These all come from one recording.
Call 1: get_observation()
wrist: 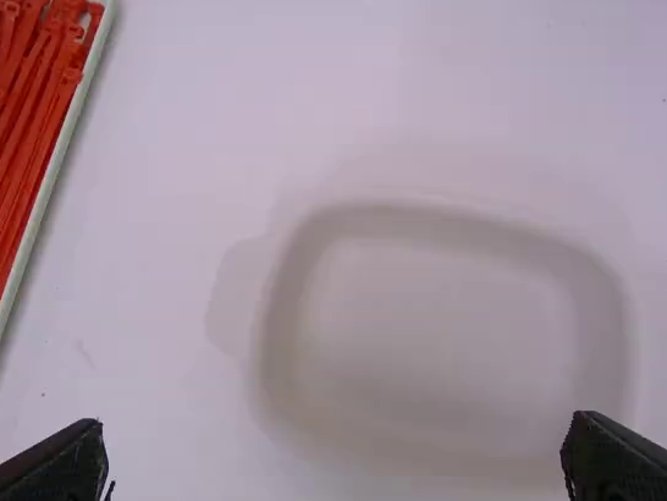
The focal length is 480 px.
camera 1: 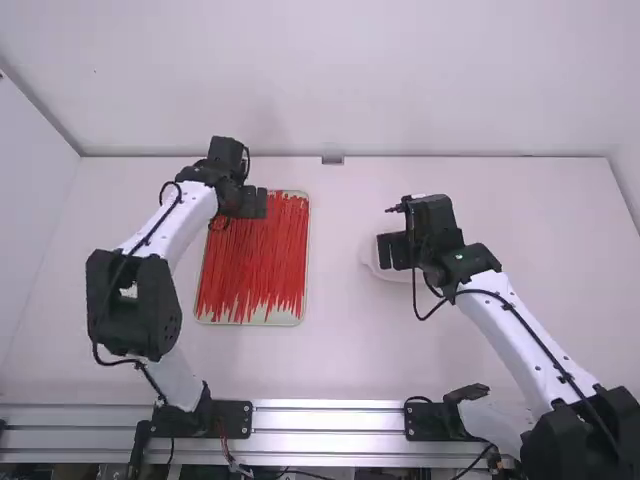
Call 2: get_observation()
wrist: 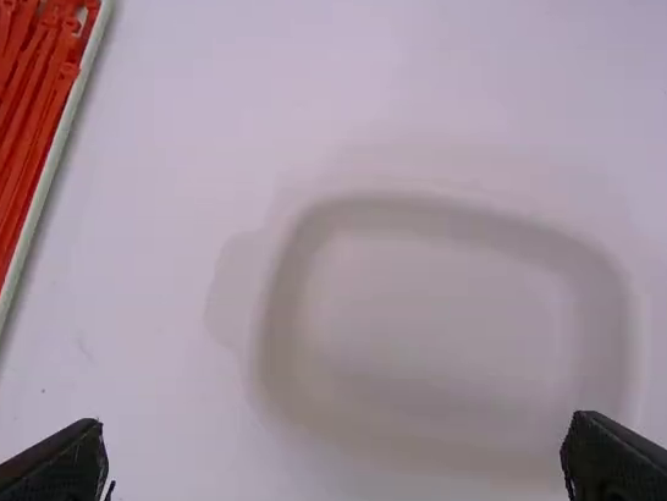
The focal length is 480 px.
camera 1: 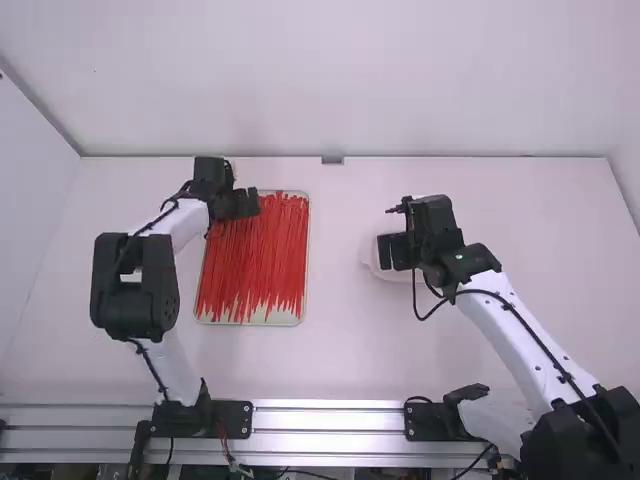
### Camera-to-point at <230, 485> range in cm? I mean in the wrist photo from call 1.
25.6

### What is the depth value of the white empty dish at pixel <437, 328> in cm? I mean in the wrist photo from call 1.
27.1

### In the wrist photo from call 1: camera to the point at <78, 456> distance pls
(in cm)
8.4

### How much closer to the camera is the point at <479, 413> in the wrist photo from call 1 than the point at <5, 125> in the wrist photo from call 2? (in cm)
4.9

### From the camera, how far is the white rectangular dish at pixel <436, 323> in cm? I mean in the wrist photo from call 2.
27.1

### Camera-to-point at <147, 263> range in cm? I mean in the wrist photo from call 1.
28.9

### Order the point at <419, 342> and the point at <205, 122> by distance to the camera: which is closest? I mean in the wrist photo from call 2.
point at <419, 342>

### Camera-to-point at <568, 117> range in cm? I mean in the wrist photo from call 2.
30.2

